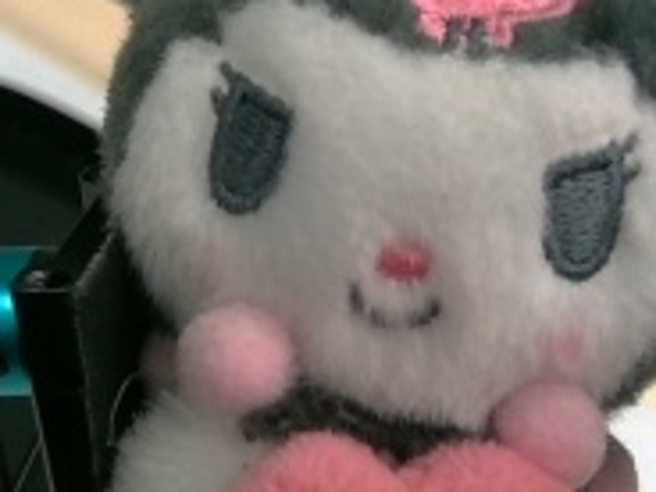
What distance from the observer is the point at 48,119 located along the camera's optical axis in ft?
1.100

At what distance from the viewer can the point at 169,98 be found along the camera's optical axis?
7.7cm

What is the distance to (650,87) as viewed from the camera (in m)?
0.074

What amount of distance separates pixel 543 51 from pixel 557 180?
0.012 m

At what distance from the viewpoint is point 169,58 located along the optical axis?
78 millimetres

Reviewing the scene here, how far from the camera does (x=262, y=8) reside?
7.5 cm

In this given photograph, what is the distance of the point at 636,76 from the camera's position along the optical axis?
0.074m

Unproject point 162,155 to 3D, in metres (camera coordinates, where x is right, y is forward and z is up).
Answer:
(-0.016, 0.077, 0.009)

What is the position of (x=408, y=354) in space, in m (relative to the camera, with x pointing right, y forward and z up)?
(0.008, 0.074, -0.010)

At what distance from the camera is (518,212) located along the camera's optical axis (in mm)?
72

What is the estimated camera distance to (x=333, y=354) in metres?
0.075

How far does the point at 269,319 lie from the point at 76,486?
0.029 metres

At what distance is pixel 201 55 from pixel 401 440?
0.140ft

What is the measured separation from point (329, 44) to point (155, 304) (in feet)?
0.109

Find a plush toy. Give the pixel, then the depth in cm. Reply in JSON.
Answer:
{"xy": [408, 258], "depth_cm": 7.2}
